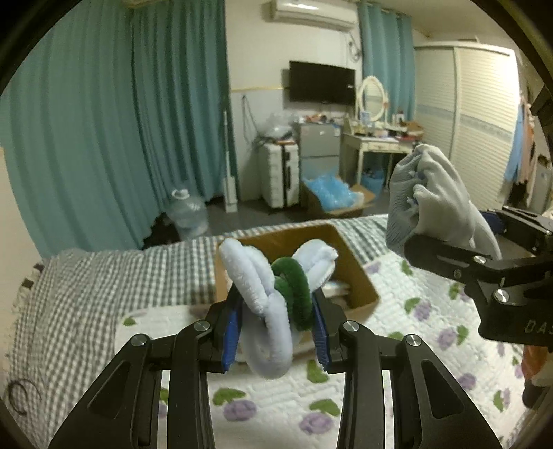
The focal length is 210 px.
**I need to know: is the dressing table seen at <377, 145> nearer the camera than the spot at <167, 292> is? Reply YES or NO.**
NO

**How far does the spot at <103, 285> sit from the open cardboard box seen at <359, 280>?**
Close to 0.550 metres.

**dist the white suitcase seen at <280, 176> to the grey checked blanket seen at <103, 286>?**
1.568 metres

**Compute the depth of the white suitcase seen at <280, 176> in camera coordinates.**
Looks like 1.752 metres.

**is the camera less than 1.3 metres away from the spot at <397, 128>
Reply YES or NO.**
NO

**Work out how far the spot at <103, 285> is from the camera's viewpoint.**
It's 0.381 metres away.

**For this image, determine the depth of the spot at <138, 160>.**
Around 1.545 metres.

